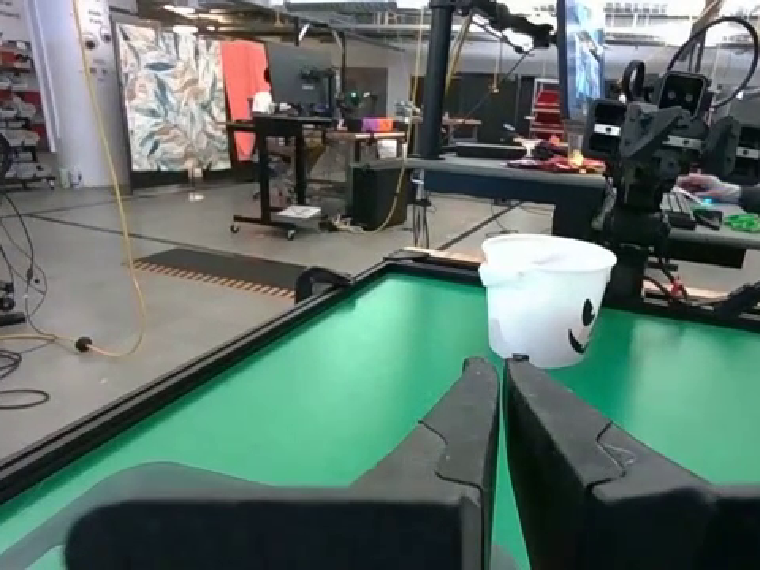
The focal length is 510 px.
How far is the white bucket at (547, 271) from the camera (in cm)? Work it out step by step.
Real span ~ 11.7 cm
Opposite edges: (486, 291), (597, 310)
Span in the image = sqrt((597 - 486)**2 + (310 - 291)**2) = 113 px
Distance = focal length * real span / span in the image = 510 * 11.7 / 113 = 52.8 cm
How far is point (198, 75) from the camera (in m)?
5.598
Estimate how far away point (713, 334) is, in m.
0.662
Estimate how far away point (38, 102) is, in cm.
473.8
